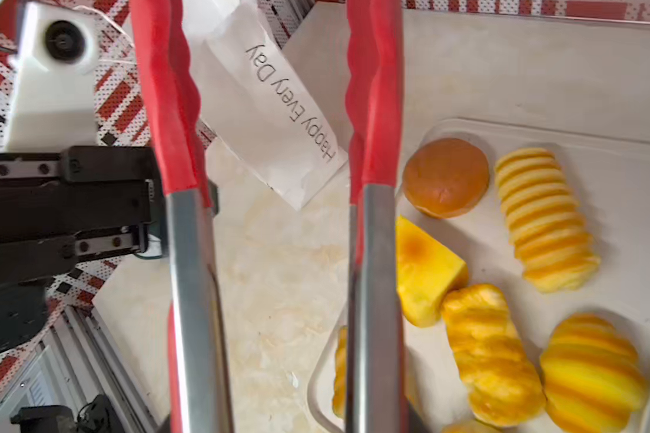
Annotating this image, I draw a line starting at the round brown bun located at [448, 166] and ending at the gripper. Does it head left or right? left
In the camera's view, shifting the gripper which way, left or right, would widen the sideways gap to the round brown bun? left
